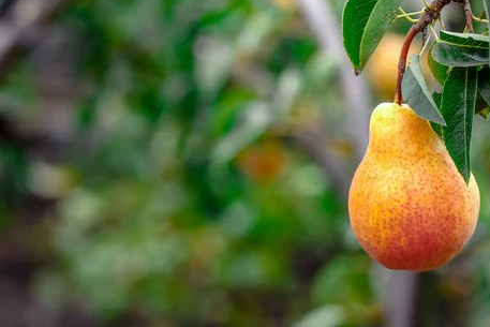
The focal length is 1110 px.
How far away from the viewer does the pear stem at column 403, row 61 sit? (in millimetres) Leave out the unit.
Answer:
696
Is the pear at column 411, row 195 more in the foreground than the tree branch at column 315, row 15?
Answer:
yes
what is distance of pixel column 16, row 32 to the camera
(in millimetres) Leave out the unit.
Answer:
1870
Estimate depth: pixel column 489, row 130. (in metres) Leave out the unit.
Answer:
1.309
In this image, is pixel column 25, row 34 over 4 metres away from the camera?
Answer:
no
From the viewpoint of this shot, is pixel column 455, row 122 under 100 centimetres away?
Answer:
yes
